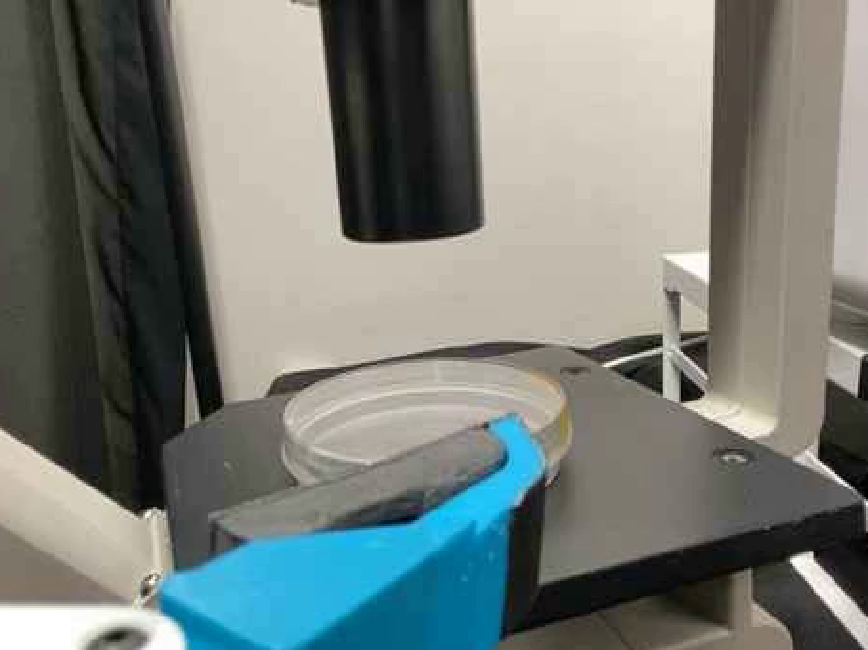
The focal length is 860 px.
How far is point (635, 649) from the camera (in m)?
0.260
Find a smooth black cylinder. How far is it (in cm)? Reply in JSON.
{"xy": [396, 35], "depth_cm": 21.9}
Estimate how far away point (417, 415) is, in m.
0.263
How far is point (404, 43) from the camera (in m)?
0.219
